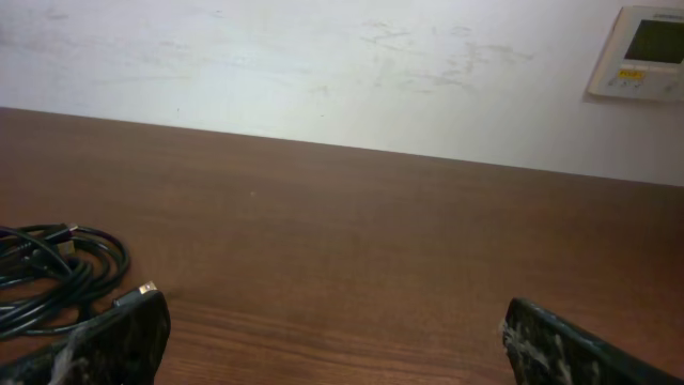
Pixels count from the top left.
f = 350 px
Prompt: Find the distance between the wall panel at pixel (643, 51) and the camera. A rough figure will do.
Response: Around 50 cm

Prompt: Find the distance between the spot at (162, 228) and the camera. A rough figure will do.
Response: Around 39 cm

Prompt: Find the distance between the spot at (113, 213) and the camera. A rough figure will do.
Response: Around 40 cm

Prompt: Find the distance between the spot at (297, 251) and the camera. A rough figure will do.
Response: Around 37 cm

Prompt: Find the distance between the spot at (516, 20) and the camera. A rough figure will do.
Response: Around 50 cm

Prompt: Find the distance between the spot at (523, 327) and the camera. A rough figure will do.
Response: Around 9 cm

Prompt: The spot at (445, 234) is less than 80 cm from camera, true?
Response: Yep

